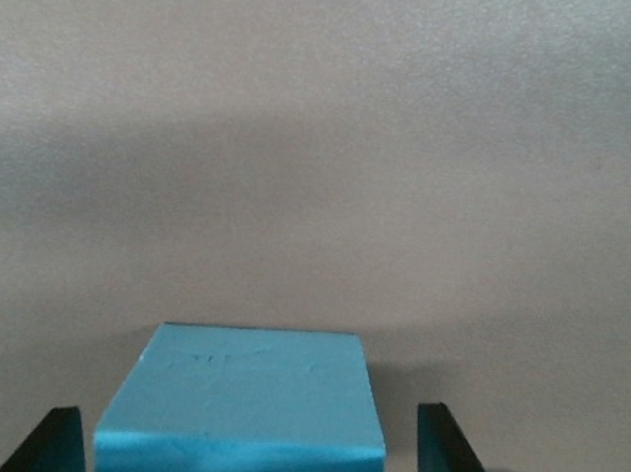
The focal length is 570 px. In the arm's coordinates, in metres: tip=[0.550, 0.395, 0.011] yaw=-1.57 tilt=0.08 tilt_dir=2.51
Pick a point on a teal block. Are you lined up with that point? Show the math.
Teal block: at (241, 453)
Spot straight below the gripper: (251, 412)
Offset right in the image ≈ 0.003 m
Offset up in the image ≈ 0.015 m, ignoring height (the point only appears below the landing spot because of the viewpoint)
Image right, in the arm's axes = (cos(yaw), sin(yaw)) = (cos(-1.57), sin(-1.57)) = (0.001, -1.000)
Image up, in the arm's axes = (-sin(yaw), cos(yaw)) = (1.000, 0.001)
Move = offset right × image right + offset up × image up = 0.003 × (0.001, -1.000) + 0.015 × (1.000, 0.001) = (0.015, -0.003) m
New position = tip + move = (0.550, 0.395) + (0.015, -0.003) = (0.565, 0.392) m
Length of the move = √(0.015² + (-0.003)²) = 0.015 m
Lined up (within 0.02 m)? 0.015 < 0.02, so yes
